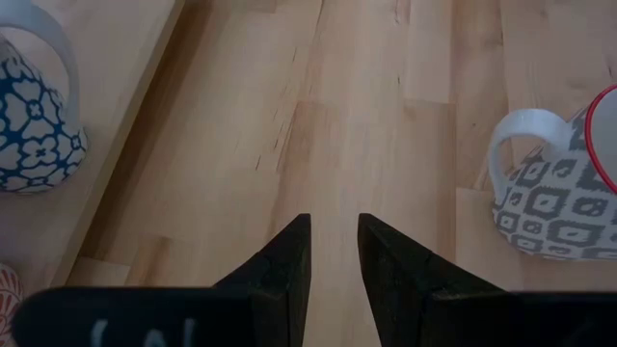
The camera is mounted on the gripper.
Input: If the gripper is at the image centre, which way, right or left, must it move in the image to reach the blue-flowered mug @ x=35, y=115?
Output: left
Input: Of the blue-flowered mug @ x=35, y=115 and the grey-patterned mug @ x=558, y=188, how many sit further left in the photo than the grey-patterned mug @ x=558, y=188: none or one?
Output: one
